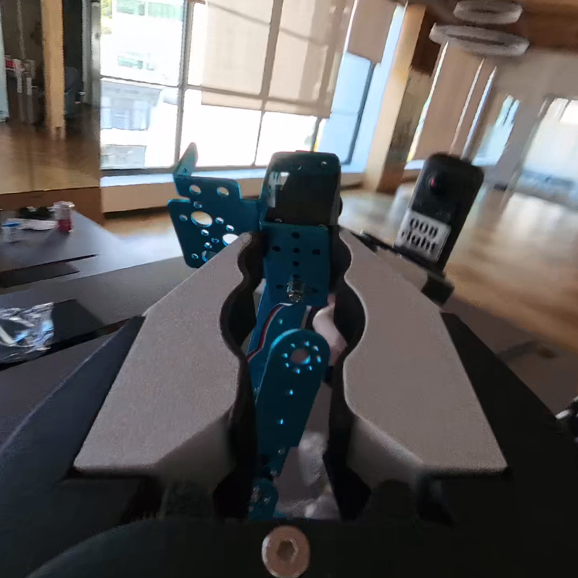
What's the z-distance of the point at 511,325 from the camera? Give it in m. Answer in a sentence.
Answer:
From where the picture was taken, the point at 511,325 is about 0.88 m away.
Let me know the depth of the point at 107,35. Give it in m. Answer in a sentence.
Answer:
Judging by eye, the point at 107,35 is 3.29 m from the camera.
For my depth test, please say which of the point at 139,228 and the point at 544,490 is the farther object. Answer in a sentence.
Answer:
Between the point at 139,228 and the point at 544,490, the more distant from the lens is the point at 139,228.
